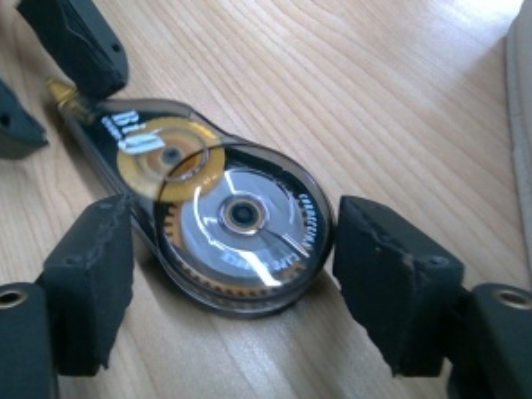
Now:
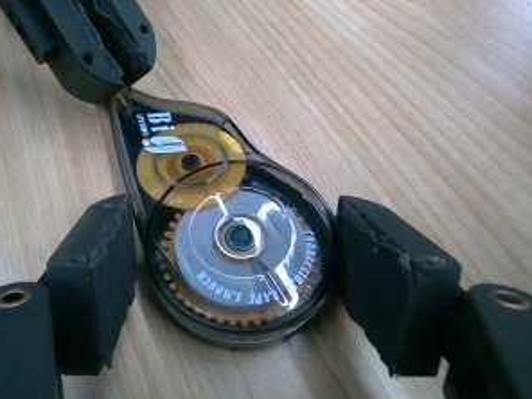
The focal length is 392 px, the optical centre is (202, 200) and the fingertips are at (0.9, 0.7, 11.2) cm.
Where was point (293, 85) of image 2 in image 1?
[216, 96]
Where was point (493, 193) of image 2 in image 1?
[402, 196]
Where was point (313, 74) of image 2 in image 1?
[236, 84]
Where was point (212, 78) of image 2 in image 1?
[135, 89]
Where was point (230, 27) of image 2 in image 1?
[154, 37]
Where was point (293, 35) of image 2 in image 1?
[217, 45]
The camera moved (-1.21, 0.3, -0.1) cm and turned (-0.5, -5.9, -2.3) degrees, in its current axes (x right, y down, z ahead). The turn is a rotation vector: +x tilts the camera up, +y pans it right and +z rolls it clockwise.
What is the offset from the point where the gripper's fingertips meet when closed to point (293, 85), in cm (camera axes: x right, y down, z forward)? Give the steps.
In image 1: (216, 96)
Lens distortion: small
Corrected for the turn = (216, 96) rotated by (0.5, 5.9, 2.3) degrees = (261, 93)
Disparity in x = 261 - 293 = -32 px
Pixels from centre = 261 - 202 = 59 px
Depth = (focal length * move right - pixels from centre * move ahead) / disparity = (392 * (-1.21) - 59 * (-0.1)) / (-32) = (-474.32 - (-5.9)) / (-32) = -468.42 / (-32) = 14.6 cm
Right of the camera = (x - centre x) * depth / focal length = (293 - 202) * 14.6 / 392 = 3.4 cm
Down from the camera = (y - centre y) * depth / focal length = (85 - 200) * 14.6 / 392 = -4.3 cm
From the fingertips = (right, down, depth) - fingertips = (3.4, -4.3, 14.6) - (0.9, 0.7, 11.2) = (2.5, -5.0, 3.4) cm
Between the fingers? no
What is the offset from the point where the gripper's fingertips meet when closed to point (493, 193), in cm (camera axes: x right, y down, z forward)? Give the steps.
In image 1: (402, 196)
Lens distortion: small
Corrected for the turn = (402, 196) rotated by (0.5, 5.9, 2.3) degrees = (456, 202)
Disparity in x = 456 - 493 = -37 px
Pixels from centre = 456 - 202 = 254 px
Depth = (focal length * move right - pixels from centre * move ahead) / disparity = (392 * (-1.21) - 254 * (-0.1)) / (-37) = (-474.32 - (-25.4)) / (-37) = -448.92 / (-37) = 12.1 cm
Right of the camera = (x - centre x) * depth / focal length = (493 - 202) * 12.1 / 392 = 9.0 cm
Down from the camera = (y - centre y) * depth / focal length = (193 - 200) * 12.1 / 392 = -0.2 cm
From the fingertips = (right, down, depth) - fingertips = (9.0, -0.2, 12.1) - (0.9, 0.7, 11.2) = (8.1, -0.9, 0.9) cm
Between the fingers? no
